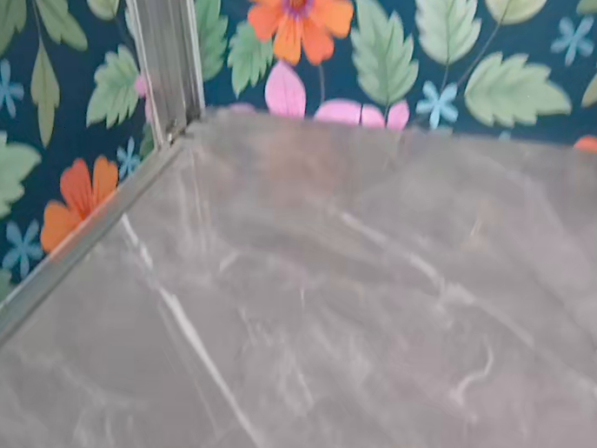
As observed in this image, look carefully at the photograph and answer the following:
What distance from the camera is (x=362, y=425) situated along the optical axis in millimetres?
232

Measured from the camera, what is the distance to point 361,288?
30.3 centimetres

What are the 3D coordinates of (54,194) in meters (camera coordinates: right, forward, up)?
(-0.172, 0.428, 0.016)

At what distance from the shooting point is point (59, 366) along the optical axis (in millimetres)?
266

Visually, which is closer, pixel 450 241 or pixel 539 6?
pixel 450 241

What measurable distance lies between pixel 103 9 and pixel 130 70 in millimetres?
52

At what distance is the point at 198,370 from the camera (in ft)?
0.857

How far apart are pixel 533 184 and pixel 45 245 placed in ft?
1.109

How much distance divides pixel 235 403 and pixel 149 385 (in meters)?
0.040

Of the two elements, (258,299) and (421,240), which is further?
(421,240)

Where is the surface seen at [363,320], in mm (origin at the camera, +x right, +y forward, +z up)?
(32, 283, -46)

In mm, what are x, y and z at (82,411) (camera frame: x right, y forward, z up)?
(-92, 244, -75)

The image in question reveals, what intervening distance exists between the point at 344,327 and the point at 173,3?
0.325 m

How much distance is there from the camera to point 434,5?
457 millimetres

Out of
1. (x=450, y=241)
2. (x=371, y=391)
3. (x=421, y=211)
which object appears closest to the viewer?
(x=371, y=391)

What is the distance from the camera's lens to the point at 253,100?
1.769ft

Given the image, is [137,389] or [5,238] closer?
[137,389]

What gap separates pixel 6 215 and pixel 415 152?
27.7 centimetres

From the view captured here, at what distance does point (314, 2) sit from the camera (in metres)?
0.485

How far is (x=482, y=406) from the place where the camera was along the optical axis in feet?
0.777

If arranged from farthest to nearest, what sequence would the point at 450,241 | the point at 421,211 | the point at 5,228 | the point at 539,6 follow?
the point at 539,6 > the point at 5,228 > the point at 421,211 > the point at 450,241

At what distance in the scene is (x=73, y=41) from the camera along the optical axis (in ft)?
1.443

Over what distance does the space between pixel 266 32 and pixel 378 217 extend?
0.714ft
